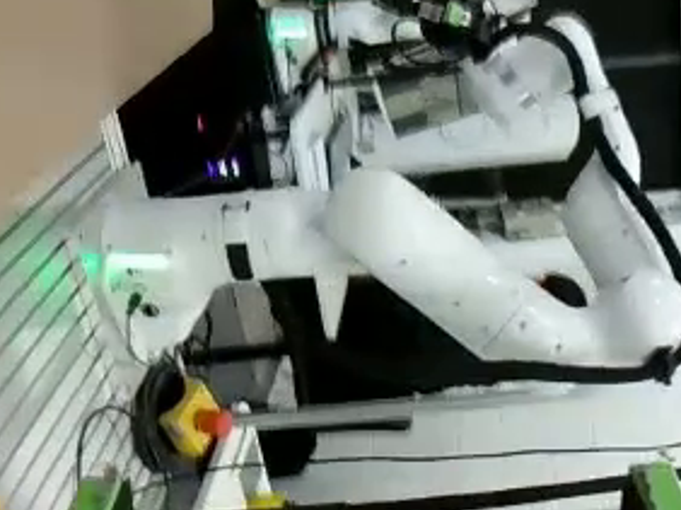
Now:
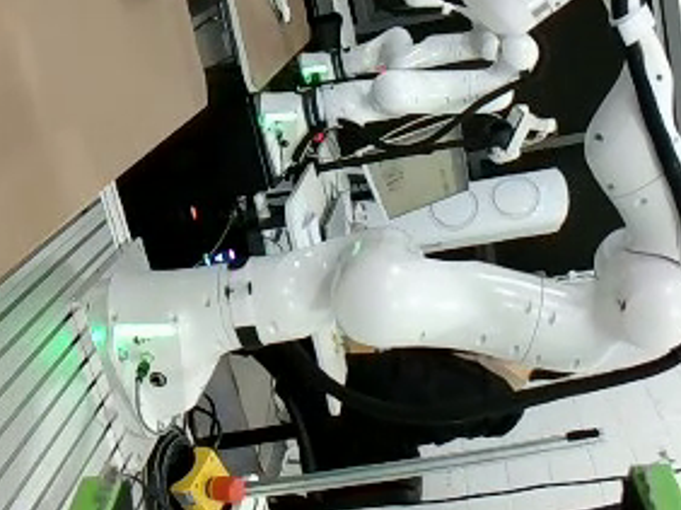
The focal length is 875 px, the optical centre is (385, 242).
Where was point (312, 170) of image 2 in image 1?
[321, 87]
